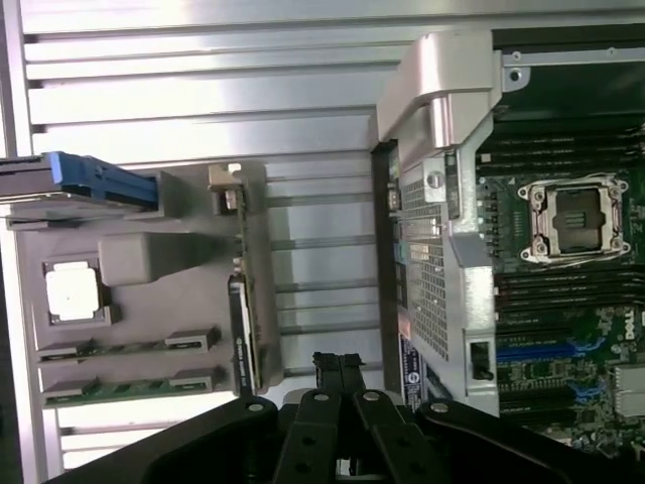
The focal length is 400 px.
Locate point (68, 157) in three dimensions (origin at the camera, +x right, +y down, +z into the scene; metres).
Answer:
(-0.129, -0.045, 0.200)

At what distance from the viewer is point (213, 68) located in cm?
36.1

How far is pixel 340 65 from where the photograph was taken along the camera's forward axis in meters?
0.366

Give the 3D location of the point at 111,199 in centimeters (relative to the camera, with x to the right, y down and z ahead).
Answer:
(-13.3, -3.0, 25.0)

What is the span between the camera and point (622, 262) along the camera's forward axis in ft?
1.183

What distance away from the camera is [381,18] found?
36.1cm

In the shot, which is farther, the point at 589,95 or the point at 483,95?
the point at 589,95

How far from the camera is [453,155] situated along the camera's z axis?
21.6 cm

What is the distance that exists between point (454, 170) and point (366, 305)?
187mm

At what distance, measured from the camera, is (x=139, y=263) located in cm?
21.8

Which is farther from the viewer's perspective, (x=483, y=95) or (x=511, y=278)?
(x=511, y=278)

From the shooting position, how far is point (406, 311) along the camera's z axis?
1.071ft

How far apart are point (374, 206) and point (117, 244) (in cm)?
21.2

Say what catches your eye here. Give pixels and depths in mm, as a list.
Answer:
- processor socket [574, 217]: 356 mm
- grey holder [152, 257]: 225 mm
- square silver processor chip [72, 293]: 340 mm
- motherboard [563, 301]: 360 mm

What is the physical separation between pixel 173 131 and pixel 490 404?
0.330 meters

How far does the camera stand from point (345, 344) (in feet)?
1.229

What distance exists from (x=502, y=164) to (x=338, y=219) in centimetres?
15.5
